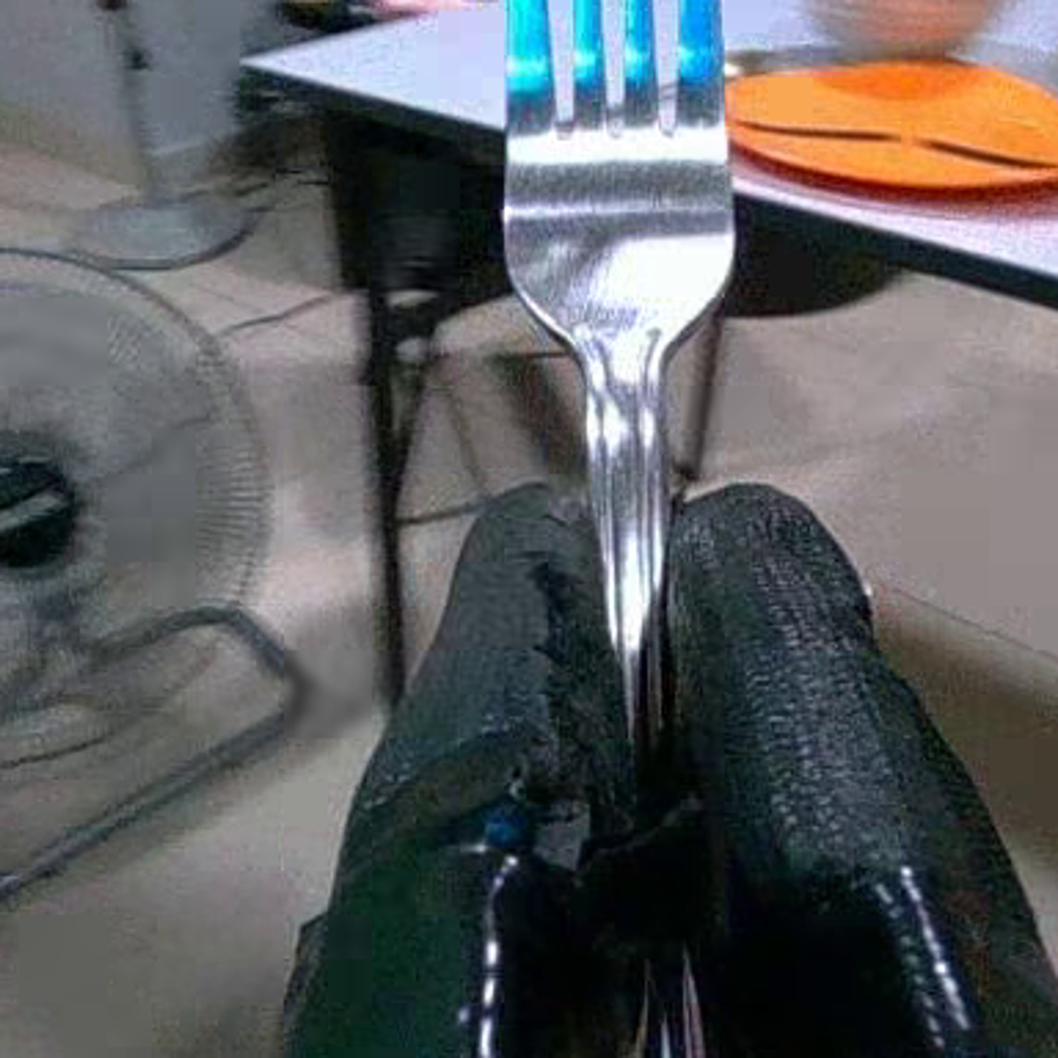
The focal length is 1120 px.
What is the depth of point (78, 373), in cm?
91.5
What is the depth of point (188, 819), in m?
0.969
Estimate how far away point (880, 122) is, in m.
0.619
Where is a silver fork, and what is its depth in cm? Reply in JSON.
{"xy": [618, 196], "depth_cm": 11.6}
